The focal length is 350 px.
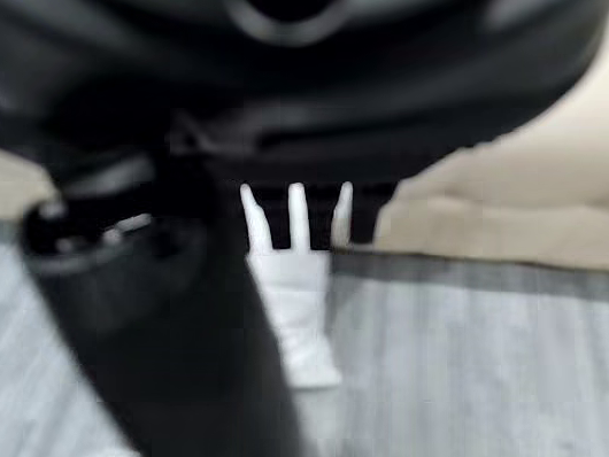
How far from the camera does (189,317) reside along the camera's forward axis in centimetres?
8.5

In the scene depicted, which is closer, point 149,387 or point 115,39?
point 115,39

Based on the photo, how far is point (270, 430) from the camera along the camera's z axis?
0.116 m

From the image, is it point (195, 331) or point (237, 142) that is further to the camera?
point (195, 331)

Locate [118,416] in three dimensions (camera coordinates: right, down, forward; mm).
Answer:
(-49, 50, 91)

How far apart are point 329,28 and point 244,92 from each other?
15 millimetres

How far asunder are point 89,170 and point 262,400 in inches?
3.28

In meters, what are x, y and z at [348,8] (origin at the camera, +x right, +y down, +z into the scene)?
(0.005, -0.027, 0.044)

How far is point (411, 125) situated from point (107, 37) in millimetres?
45

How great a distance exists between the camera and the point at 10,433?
2.467 feet

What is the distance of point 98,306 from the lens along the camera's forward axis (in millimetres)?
76

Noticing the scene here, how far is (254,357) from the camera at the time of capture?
0.341 feet

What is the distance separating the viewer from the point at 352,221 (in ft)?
0.417

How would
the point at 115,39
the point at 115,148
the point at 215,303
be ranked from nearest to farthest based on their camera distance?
1. the point at 115,39
2. the point at 115,148
3. the point at 215,303

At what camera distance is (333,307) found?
73.1cm

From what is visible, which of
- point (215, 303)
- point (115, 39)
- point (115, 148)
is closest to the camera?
point (115, 39)

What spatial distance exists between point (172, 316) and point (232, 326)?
0.018 metres

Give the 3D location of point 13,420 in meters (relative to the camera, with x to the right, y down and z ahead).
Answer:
(-0.647, 0.428, 0.763)

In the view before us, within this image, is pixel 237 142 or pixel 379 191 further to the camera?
pixel 379 191

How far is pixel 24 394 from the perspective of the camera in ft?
2.568

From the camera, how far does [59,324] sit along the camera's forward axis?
0.080 meters

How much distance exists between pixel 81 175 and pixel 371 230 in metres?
0.093
